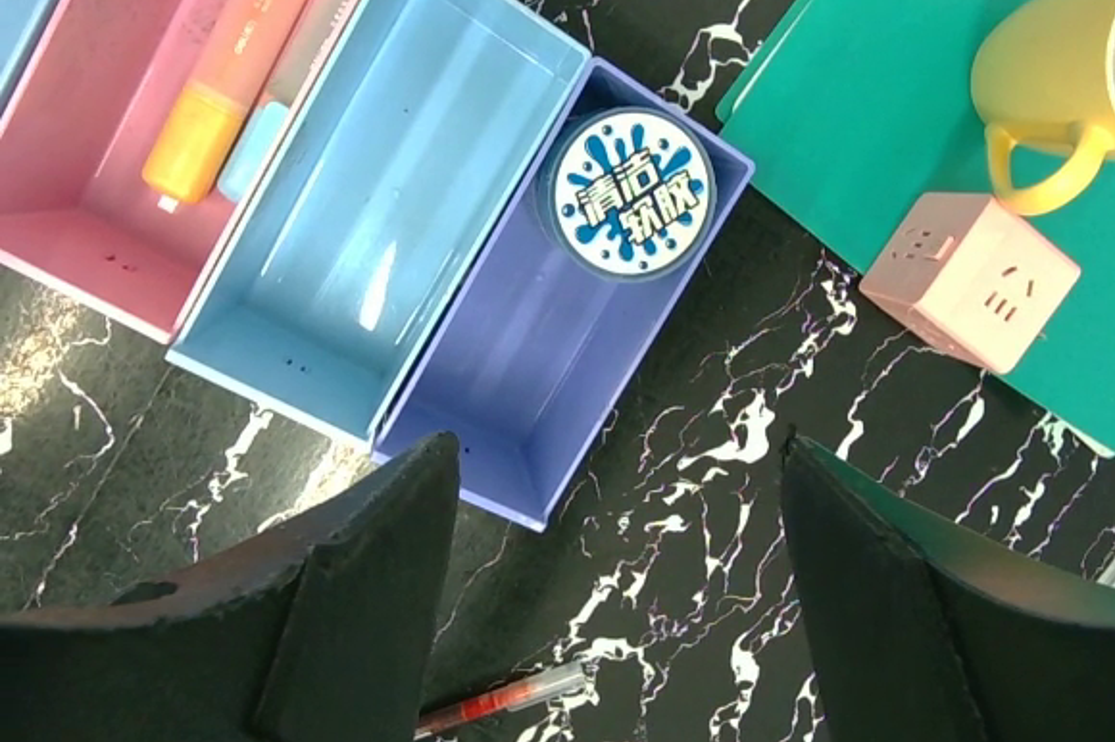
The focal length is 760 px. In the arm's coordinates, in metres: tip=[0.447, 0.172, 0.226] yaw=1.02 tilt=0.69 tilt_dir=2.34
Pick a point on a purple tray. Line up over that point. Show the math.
Purple tray: at (531, 358)
Going straight down, the gripper lands at: (527, 305)
Offset right in the picture: about 0.001 m
Offset up in the picture: about -0.025 m
Picture right, in the arm's axes = (cos(yaw), sin(yaw)) = (cos(1.02), sin(1.02)) = (0.523, 0.852)
Picture up, in the arm's axes = (-sin(yaw), cos(yaw)) = (-0.852, 0.523)
Move = offset right * picture right + offset up * picture up = 0.001 * (0.523, 0.852) + (-0.025) * (-0.852, 0.523) = (0.022, -0.012) m
New position = tip + move = (0.447, 0.172) + (0.022, -0.012) = (0.469, 0.160) m
Length of the move = sqrt(0.022^2 + (-0.012)^2) = 0.025 m
Lined up already (within 0.02 m)? 0.025 >= 0.02, so no
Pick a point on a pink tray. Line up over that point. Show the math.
Pink tray: at (87, 229)
Going straight down, the gripper lands at: (527, 305)
Offset right in the picture: about -0.173 m
Offset up in the picture: about 0.039 m
Picture right, in the arm's axes = (cos(yaw), sin(yaw)) = (cos(1.02), sin(1.02)) = (0.523, 0.852)
Picture up, in the arm's axes = (-sin(yaw), cos(yaw)) = (-0.852, 0.523)
Move = offset right * picture right + offset up * picture up = -0.173 * (0.523, 0.852) + 0.039 * (-0.852, 0.523) = (-0.124, -0.127) m
New position = tip + move = (0.447, 0.172) + (-0.124, -0.127) = (0.323, 0.045) m
Length of the move = sqrt((-0.124)^2 + (-0.127)^2) = 0.177 m
Lined up already (within 0.02 m)? 0.177 >= 0.02, so no
